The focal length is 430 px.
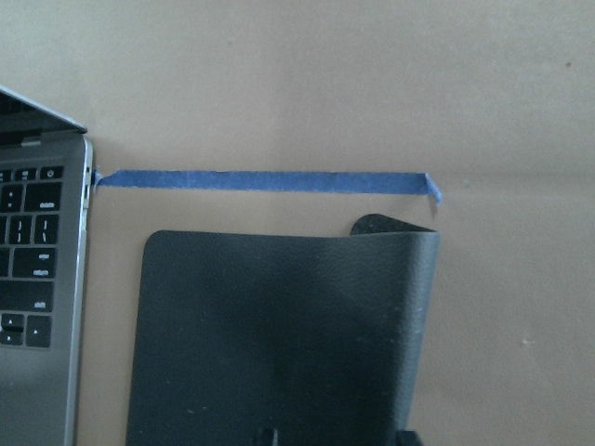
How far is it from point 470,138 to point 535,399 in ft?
0.362

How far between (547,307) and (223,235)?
0.147 metres

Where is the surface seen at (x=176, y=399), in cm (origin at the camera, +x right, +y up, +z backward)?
(-6.1, -8.8, -21.3)

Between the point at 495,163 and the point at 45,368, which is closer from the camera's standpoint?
the point at 495,163

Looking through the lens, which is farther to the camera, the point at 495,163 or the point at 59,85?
the point at 59,85

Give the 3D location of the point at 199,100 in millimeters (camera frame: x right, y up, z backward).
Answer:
(-53, 65, -231)

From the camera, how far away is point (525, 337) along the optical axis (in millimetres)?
174

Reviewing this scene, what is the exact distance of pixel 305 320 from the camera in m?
0.197

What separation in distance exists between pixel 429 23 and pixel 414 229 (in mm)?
97

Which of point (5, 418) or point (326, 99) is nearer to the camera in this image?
point (326, 99)

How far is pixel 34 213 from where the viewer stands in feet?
0.797

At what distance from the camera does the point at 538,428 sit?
16.9cm

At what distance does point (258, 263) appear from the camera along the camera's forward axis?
0.209 metres

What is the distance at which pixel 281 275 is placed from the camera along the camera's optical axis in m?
0.204

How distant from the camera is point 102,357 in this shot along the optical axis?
9.10 inches

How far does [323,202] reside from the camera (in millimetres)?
205

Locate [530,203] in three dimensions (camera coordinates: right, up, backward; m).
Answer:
(0.097, 0.007, -0.179)

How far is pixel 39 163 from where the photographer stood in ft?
0.807

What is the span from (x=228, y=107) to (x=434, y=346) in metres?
0.154

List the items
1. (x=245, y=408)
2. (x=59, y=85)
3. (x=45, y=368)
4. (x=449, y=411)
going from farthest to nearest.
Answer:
(x=59, y=85) > (x=45, y=368) > (x=245, y=408) > (x=449, y=411)

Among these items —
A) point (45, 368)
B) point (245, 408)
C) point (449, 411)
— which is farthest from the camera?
point (45, 368)

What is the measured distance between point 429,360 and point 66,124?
21.8 centimetres

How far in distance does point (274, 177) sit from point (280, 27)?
79mm
